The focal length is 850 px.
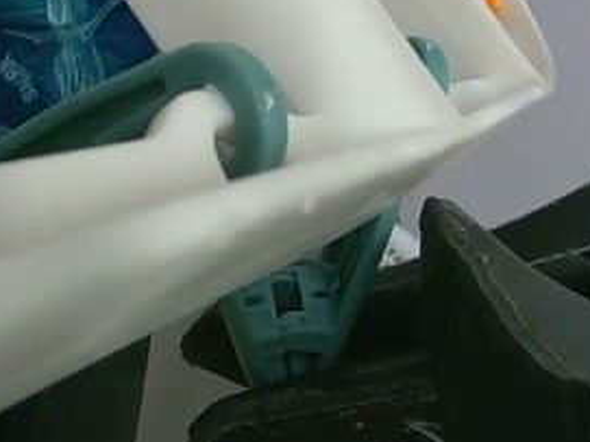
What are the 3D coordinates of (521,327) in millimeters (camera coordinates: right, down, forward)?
(24, 11, 92)

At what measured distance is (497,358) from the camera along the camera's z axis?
0.313 feet

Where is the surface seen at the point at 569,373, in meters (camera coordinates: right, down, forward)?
(0.024, 0.013, 0.078)

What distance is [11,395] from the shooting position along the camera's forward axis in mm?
76

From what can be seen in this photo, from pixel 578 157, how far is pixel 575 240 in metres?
0.773

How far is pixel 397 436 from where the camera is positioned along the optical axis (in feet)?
0.534

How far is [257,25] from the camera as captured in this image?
0.439 feet

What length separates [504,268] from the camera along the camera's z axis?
0.362ft

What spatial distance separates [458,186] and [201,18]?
0.874 meters

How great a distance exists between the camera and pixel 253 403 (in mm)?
155

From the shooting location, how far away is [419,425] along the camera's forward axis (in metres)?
0.161

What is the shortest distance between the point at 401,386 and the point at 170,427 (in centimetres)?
51.5

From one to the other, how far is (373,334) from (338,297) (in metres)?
0.011

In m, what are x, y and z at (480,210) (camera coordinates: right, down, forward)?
(0.207, -0.013, 0.965)

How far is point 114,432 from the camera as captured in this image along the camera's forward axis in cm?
11.7

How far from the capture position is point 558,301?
0.099m

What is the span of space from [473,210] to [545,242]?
2.689ft
